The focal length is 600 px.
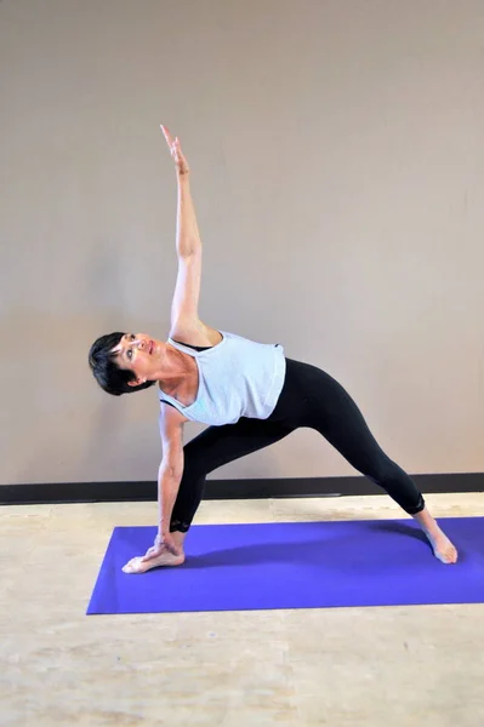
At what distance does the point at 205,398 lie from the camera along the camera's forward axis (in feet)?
6.81

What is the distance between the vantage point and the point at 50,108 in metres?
2.70

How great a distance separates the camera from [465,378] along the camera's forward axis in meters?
2.95

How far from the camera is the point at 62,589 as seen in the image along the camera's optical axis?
2.17 meters

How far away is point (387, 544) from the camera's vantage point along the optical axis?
2.46 meters

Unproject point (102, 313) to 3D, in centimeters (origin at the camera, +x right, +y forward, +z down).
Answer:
(-66, 284, -24)

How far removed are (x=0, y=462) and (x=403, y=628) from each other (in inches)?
79.7

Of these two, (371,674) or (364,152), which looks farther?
(364,152)

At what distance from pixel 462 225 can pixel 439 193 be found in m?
0.19

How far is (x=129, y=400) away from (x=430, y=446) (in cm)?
152

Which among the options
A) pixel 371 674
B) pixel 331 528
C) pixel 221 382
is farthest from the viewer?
pixel 331 528

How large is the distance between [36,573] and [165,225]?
5.24ft

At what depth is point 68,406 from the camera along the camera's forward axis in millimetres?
2904

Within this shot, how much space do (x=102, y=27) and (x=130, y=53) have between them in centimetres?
16

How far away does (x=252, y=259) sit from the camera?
2826mm

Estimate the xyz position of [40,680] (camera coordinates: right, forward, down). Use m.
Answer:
(-0.57, 1.70, 0.90)

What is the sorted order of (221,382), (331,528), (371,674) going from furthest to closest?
(331,528) > (221,382) > (371,674)

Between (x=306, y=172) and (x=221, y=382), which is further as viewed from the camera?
(x=306, y=172)

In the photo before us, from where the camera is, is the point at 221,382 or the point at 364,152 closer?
the point at 221,382

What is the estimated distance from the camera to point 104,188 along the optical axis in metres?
2.75

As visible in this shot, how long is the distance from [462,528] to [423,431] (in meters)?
0.55

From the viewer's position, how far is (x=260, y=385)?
2.12 meters

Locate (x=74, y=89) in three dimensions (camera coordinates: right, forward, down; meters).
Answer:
(-0.76, 2.69, -1.24)
